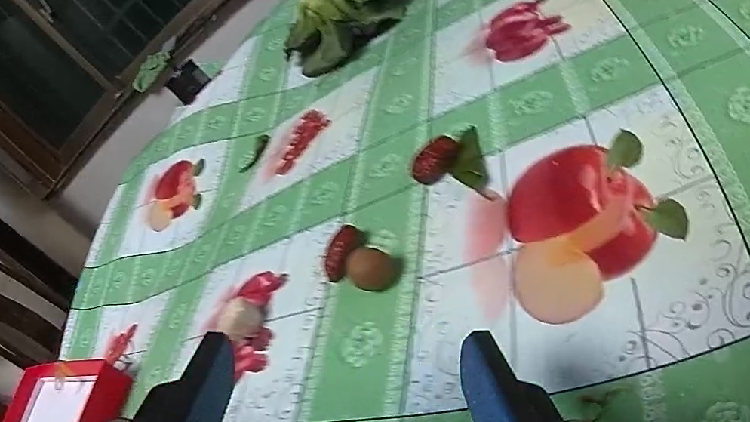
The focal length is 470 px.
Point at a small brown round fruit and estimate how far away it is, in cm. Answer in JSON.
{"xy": [373, 270], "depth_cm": 21.7}
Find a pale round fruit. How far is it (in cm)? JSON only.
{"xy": [557, 281], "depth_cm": 16.5}
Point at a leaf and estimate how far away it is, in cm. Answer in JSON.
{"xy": [624, 151], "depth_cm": 17.7}
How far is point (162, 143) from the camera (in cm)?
57.4
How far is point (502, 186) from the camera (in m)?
0.22
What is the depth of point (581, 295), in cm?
15.4
